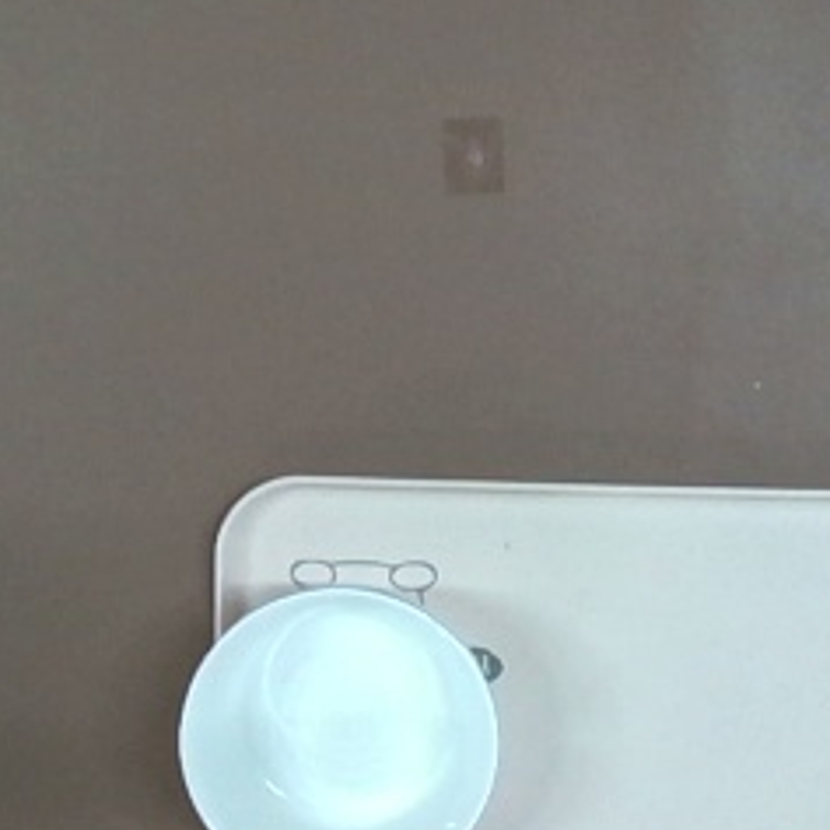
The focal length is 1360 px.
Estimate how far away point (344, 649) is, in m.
0.545
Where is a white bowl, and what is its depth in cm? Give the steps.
Pixel: (337, 726)
Edge pixels: (180, 742), (495, 742)
Size in pixels = 495 - 180 = 315 px
Real size: about 11.9 cm
Depth = focal length * real size / size in pixels = 1360 * 11.9 / 315 = 51.4 cm
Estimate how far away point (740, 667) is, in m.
0.574
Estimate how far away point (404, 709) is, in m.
0.550
